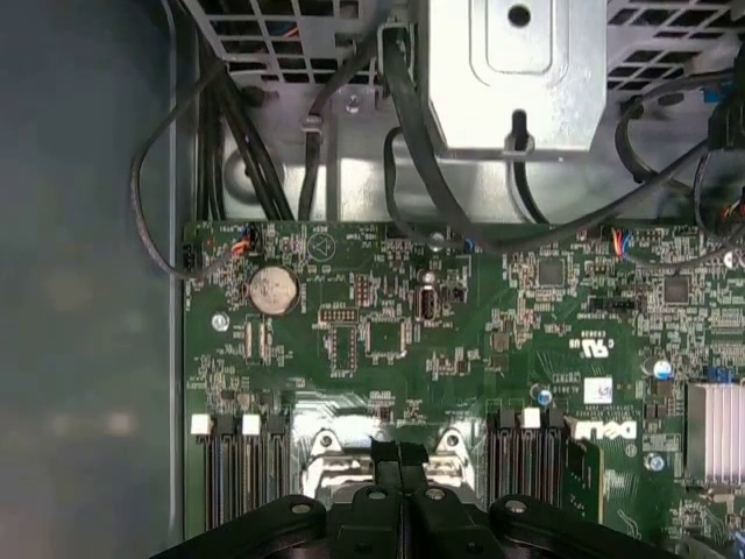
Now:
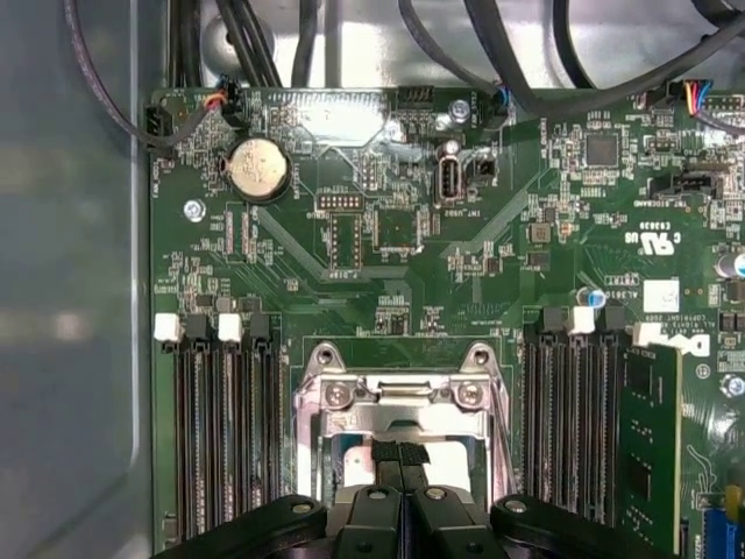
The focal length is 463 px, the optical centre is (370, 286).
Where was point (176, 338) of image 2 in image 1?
[207, 431]
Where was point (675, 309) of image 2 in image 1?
[609, 400]
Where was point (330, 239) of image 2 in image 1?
[330, 345]
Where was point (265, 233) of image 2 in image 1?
[278, 340]
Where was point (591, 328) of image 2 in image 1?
[538, 425]
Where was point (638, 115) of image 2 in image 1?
[580, 245]
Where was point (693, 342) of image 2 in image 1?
[623, 428]
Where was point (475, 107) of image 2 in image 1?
[449, 238]
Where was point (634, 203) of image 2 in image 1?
[577, 315]
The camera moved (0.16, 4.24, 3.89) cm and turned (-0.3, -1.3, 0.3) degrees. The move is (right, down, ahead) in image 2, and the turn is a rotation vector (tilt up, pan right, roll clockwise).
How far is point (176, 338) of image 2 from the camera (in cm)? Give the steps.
Match in image 1: (207, 431)
Lens distortion: small
Corrected for the turn = (207, 431) rotated by (0.3, 1.3, -0.3) degrees = (220, 428)
Disparity in y = 428 - 338 = 90 px
Pixels from centre = 428 - 286 = 142 px
Depth = (focal length * move down - pixels from centre * move ahead) / disparity = (463 * 4.24 - 142 * 3.89) / 90 = (1963.12 - 552.38) / 90 = 1410.74 / 90 = 15.7 cm
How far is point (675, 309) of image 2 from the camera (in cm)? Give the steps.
Match in image 1: (609, 400)
Lens distortion: small
Corrected for the turn = (609, 400) rotated by (0.3, 1.3, -0.3) degrees = (623, 398)
Disparity in y = 398 - 309 = 89 px
Pixels from centre = 398 - 286 = 112 px
Depth = (focal length * move down - pixels from centre * move ahead) / disparity = (463 * 4.24 - 112 * 3.89) / 89 = (1963.12 - 435.68) / 89 = 1527.44 / 89 = 17.2 cm
